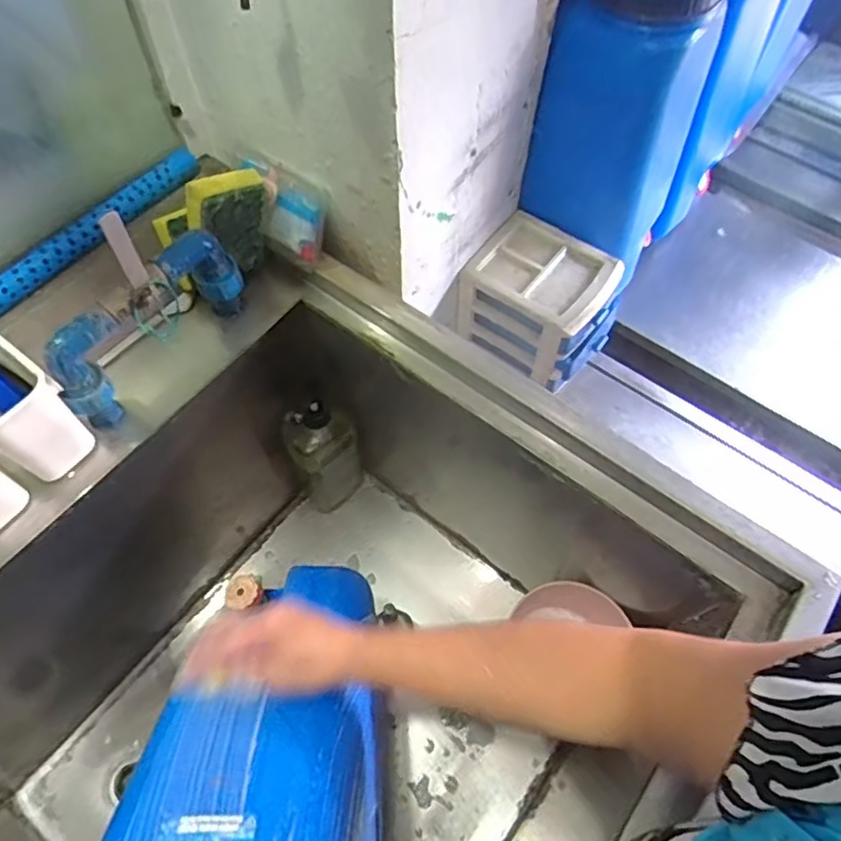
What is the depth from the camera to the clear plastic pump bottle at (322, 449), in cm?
87.2
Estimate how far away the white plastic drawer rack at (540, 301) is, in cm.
82.7
